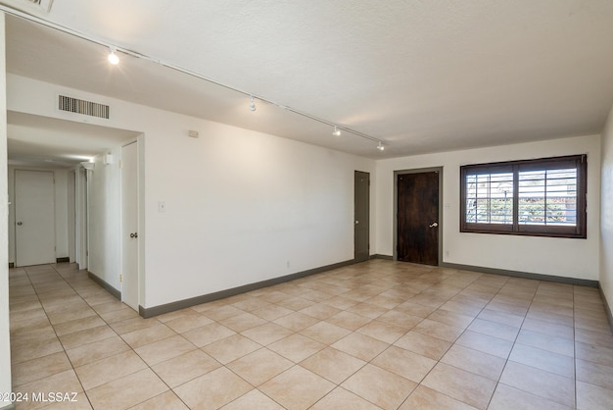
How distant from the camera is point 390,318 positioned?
365 cm

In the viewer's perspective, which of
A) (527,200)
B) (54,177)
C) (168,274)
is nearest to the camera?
(168,274)

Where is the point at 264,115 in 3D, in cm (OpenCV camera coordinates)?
(-57, -122, 392)

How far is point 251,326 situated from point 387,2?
335 cm

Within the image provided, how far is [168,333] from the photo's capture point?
321 cm

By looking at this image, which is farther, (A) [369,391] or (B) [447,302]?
(B) [447,302]

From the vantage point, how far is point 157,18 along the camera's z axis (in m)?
1.93

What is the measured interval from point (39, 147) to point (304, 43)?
4.88 meters

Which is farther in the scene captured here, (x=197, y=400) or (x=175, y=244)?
(x=175, y=244)

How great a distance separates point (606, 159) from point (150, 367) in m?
6.14

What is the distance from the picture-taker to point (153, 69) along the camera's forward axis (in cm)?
261

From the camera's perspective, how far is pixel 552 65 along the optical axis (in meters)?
2.52

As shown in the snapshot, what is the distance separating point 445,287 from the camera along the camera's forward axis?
4.98 meters

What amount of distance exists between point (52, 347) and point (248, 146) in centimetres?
341

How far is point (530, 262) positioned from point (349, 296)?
3822mm

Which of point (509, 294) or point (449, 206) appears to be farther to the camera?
point (449, 206)

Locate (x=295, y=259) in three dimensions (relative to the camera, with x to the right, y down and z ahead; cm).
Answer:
(-22, 105, 554)

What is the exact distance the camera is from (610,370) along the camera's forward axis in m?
2.51

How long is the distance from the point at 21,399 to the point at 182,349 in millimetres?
1145

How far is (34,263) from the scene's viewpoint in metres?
6.90

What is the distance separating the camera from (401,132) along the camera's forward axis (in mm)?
4878

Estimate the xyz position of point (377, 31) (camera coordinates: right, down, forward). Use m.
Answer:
(0.50, -1.23, 2.05)

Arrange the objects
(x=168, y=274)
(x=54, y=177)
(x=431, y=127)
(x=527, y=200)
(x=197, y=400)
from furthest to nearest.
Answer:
(x=54, y=177) → (x=527, y=200) → (x=431, y=127) → (x=168, y=274) → (x=197, y=400)
